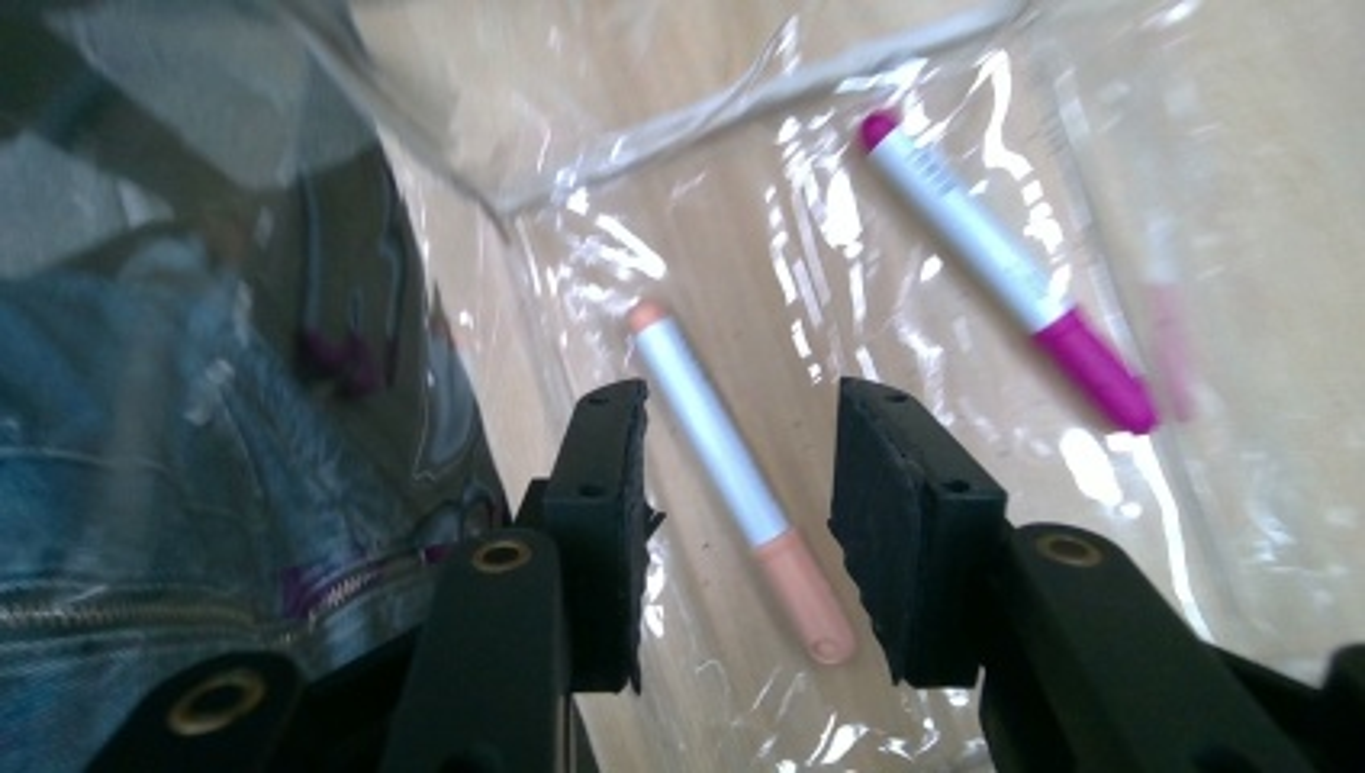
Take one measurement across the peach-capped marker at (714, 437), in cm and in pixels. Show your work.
Actual span ≈ 14.2 cm
Edge pixels: (639, 304), (842, 662)
Span in pixels = √((842 - 639)² + (662 - 304)²) = 412 px
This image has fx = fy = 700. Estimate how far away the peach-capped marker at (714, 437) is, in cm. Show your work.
Depth = focal length · actual span / span in pixels = 700 · 14.2 / 412 = 24.1 cm
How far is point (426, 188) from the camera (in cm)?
25.6
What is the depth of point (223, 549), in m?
0.26
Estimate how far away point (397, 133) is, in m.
0.26
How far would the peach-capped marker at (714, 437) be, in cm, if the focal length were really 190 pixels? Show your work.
Depth = focal length · actual span / span in pixels = 190 · 14.2 / 412 = 6.5 cm
